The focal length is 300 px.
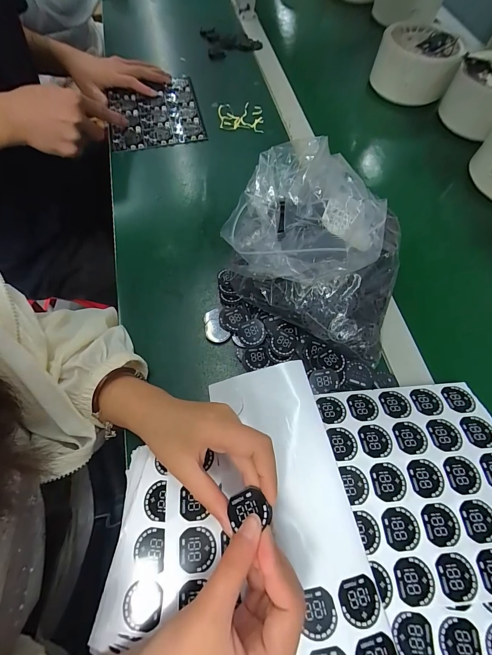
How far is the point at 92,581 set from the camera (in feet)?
1.069

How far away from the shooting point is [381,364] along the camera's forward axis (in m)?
0.335

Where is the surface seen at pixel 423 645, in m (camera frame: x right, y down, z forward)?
(0.125, 0.225, 0.209)

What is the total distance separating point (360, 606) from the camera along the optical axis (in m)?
0.212

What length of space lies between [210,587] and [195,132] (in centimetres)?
57.6

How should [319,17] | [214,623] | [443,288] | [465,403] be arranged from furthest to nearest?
[319,17] > [443,288] > [465,403] > [214,623]

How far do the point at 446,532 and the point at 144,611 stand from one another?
0.238 meters

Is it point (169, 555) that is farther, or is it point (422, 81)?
point (422, 81)

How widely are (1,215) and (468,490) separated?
0.682 m

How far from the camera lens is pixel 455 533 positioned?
236 millimetres

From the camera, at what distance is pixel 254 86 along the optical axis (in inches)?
21.87

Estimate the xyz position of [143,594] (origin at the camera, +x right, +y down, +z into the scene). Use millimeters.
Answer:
(-76, 199, 221)

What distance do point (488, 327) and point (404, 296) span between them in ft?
0.578

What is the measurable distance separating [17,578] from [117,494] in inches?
4.80

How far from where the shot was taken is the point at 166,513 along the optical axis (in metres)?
0.242

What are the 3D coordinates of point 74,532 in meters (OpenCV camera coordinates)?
(-0.163, 0.196, 0.281)

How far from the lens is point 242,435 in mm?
210

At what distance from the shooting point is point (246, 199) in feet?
1.236

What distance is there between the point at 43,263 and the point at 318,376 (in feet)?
1.765

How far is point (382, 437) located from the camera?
274mm

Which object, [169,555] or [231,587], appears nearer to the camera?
[231,587]

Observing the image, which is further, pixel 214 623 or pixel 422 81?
pixel 422 81

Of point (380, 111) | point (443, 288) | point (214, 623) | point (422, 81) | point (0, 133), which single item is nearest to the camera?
point (214, 623)
